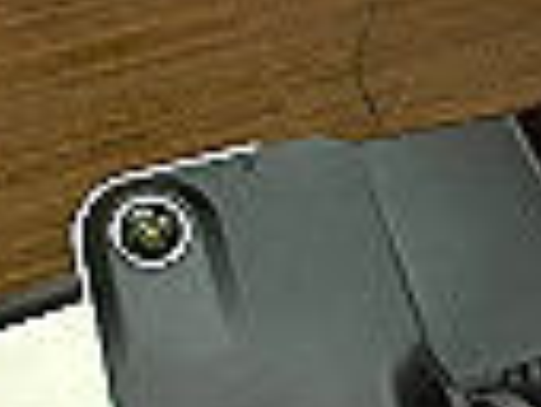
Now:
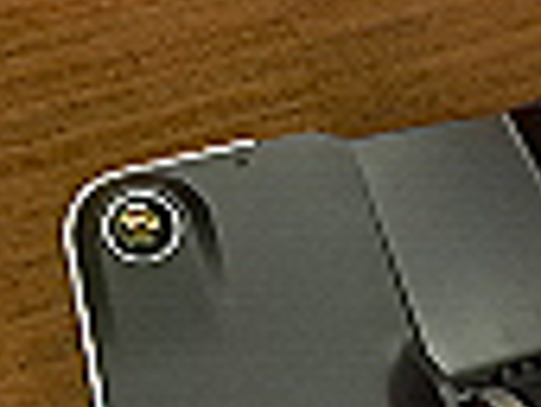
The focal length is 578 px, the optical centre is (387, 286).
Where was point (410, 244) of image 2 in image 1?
[416, 245]
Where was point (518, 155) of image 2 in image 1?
[525, 159]
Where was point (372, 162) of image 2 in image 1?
[378, 165]
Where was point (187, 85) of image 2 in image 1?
[192, 87]
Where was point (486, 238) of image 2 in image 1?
[493, 241]
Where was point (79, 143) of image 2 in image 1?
[84, 145]
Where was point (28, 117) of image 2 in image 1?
[34, 120]
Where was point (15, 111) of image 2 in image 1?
[21, 113]
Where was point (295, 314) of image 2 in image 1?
[303, 318]
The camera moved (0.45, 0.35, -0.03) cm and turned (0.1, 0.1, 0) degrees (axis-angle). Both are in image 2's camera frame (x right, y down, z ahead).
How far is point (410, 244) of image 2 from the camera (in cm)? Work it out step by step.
In image 1: (416, 245)
Lens distortion: small
With the camera's turn undone = (416, 245) rotated by (-0.1, -0.1, 0) degrees = (415, 246)
Shift in x = 415 - 410 = 5 px, too small to triangulate
Depth by eye ≈ 49.9 cm
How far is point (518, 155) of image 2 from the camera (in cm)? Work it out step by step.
In image 1: (525, 159)
Lens distortion: small
With the camera's turn undone = (525, 159) rotated by (-0.1, -0.1, 0) degrees = (524, 160)
Shift in x = 524 - 518 = 6 px, too small to triangulate
Depth by eye ≈ 55.5 cm
